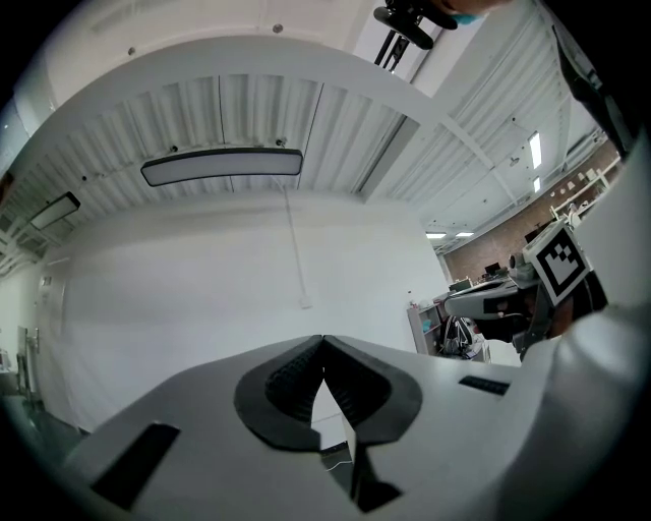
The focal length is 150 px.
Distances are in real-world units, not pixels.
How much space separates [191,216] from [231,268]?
72.0 centimetres

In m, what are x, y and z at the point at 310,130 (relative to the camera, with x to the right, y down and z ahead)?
(-0.114, -1.106, 1.079)

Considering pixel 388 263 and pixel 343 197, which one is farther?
pixel 343 197

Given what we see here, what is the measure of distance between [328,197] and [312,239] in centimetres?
60.3

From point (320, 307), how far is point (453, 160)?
2483 millimetres

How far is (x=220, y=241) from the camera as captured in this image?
1146 millimetres

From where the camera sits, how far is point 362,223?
1.618 meters

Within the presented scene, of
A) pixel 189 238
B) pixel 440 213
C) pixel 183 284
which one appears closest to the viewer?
pixel 183 284

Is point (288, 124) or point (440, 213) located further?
point (440, 213)

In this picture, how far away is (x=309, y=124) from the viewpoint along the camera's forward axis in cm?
102.5

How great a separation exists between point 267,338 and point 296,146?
1588 millimetres

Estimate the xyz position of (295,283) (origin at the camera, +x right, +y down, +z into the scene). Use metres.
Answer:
(-0.223, 0.181, 1.172)

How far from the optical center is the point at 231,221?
124.5 centimetres

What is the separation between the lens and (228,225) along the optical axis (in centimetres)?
122.2

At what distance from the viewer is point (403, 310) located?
1.302 metres

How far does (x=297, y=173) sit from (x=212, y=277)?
1012 mm

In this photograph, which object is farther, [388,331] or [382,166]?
[382,166]

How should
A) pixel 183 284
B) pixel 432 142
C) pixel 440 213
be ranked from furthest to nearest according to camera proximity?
pixel 440 213
pixel 432 142
pixel 183 284

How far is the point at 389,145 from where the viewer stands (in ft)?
4.345

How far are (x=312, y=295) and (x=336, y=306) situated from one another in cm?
20.5

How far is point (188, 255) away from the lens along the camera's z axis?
1024 millimetres

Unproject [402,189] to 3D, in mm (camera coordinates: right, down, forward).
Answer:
(1109, -1002, 1932)

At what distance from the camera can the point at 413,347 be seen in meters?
1.176
